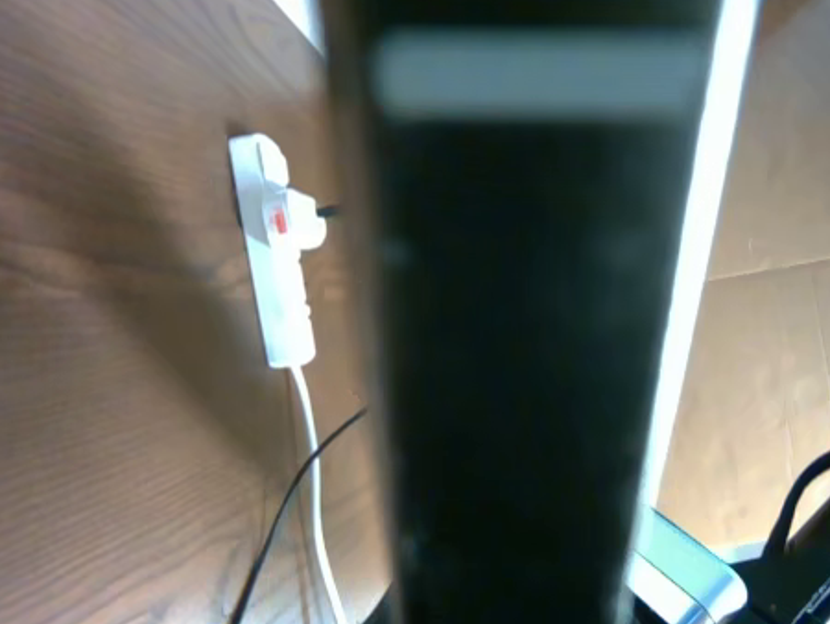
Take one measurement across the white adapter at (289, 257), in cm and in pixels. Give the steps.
Physical size ≈ 20.6 cm
Opposite edges: (267, 137), (308, 360)
Apparent size = √((308 - 267)² + (360 - 137)²) = 227 px
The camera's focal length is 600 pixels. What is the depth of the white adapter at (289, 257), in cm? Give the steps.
Depth = focal length · physical size / apparent size = 600 · 20.6 / 227 = 54.4 cm
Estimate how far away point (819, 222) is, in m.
0.899
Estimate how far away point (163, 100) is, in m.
0.436
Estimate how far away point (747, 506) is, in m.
0.923
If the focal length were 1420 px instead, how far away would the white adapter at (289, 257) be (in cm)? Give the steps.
Depth = focal length · physical size / apparent size = 1420 · 20.6 / 227 = 128.9 cm
